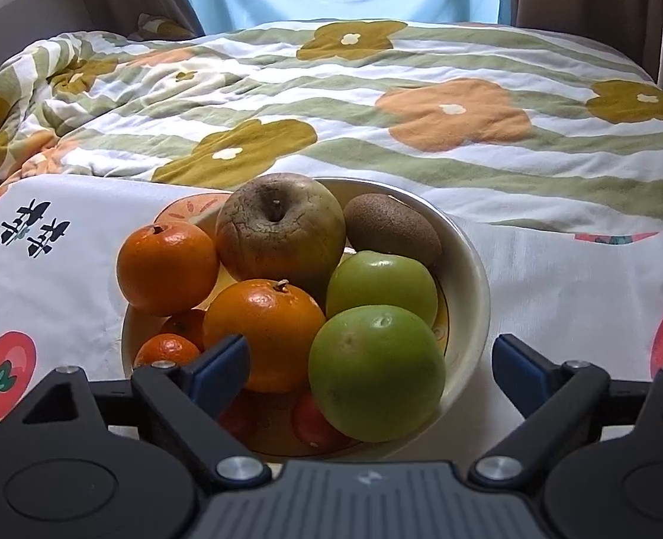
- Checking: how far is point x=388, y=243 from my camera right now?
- Around 0.234 metres
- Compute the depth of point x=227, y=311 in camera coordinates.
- Around 0.200 metres
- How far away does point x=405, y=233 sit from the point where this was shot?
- Around 0.234 metres
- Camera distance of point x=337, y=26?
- Around 1.099 metres
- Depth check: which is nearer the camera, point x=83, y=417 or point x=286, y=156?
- Point x=83, y=417
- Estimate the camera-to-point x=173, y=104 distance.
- Around 0.960 metres
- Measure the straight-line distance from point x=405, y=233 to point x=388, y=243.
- Around 0.011 metres
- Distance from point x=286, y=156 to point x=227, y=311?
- Around 0.543 metres
